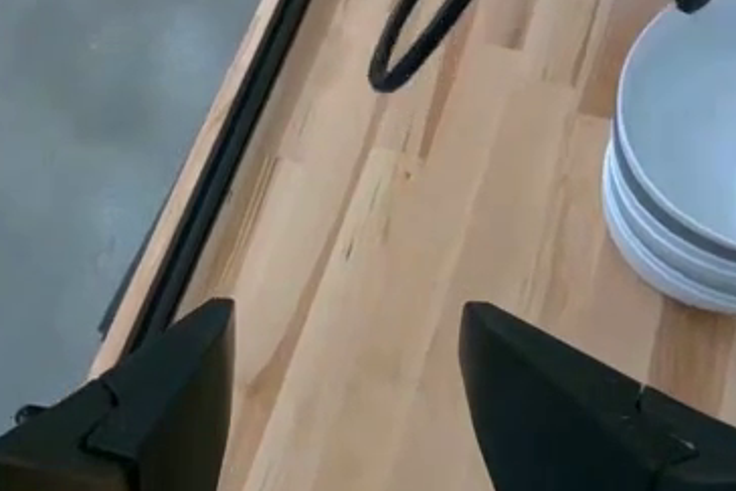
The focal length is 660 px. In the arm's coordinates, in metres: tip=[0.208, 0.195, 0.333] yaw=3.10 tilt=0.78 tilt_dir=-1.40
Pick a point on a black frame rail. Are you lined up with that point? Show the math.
Black frame rail: pixel (235, 154)
Spot straight below the gripper: (429, 459)
Gap right in the picture ≈ -0.136 m
Gap up in the picture ≈ 0.233 m
Picture right, in the arm's axes = (cos(yaw), sin(yaw)) = (cos(3.10), sin(3.10)) = (-0.999, 0.042)
Picture up, in the arm's axes = (-sin(yaw), cos(yaw)) = (-0.042, -0.999)
Move = gap right × picture right + gap up × picture up = -0.136 × (-0.999, 0.042) + 0.233 × (-0.042, -0.999) = (0.126, -0.238) m
Goal = tip + move = (0.208, 0.195) + (0.126, -0.238) = (0.334, -0.043) m
Distance to move = √(0.126² + (-0.238)²) = 0.269 m
Lined up (within 0.02 m)? 0.269 ≥ 0.02, so no
